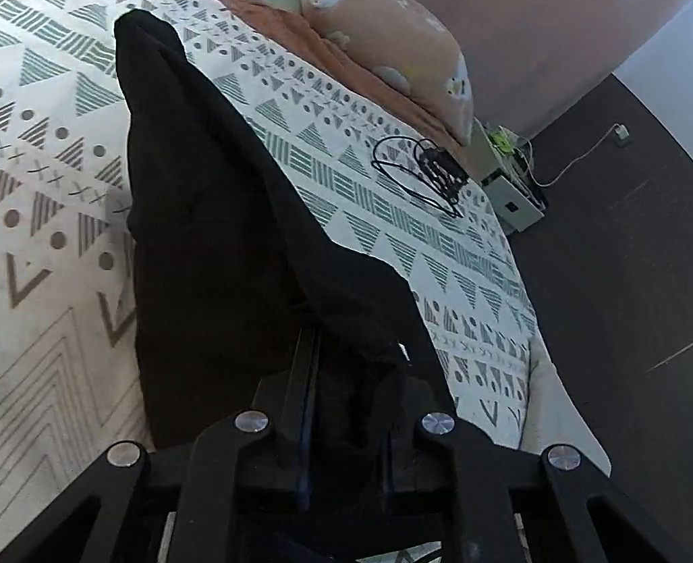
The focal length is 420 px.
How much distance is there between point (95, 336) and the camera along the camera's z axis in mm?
260

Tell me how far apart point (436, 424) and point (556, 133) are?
2133mm

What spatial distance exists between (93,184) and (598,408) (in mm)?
1664

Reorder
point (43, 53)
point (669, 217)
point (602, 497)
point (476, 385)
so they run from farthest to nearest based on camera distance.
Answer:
point (669, 217) > point (476, 385) > point (43, 53) > point (602, 497)

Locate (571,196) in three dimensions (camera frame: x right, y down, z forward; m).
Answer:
(1.028, -0.365, 1.668)

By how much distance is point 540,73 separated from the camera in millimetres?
1558

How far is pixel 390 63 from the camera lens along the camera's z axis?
96.3 centimetres

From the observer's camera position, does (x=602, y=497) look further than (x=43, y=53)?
No

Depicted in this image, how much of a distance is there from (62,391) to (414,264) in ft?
1.67

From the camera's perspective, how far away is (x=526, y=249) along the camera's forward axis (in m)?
1.79

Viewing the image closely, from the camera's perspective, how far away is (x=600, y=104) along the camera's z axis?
1.63 meters

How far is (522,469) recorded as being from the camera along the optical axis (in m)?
0.07

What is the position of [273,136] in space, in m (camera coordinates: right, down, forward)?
(-0.103, -0.202, 0.552)

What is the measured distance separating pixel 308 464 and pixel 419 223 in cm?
66.2

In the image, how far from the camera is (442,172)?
84.5 centimetres

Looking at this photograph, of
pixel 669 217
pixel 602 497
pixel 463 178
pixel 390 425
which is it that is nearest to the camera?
pixel 602 497

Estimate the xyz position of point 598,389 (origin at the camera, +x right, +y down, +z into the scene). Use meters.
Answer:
(0.964, 0.437, 1.349)

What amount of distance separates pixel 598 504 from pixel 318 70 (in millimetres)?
823

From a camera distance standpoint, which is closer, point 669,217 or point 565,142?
point 669,217

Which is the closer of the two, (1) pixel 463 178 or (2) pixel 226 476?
(2) pixel 226 476

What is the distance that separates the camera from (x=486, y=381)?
58.1 centimetres

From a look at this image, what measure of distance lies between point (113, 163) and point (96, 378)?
0.21 m

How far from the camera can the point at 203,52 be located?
0.54m
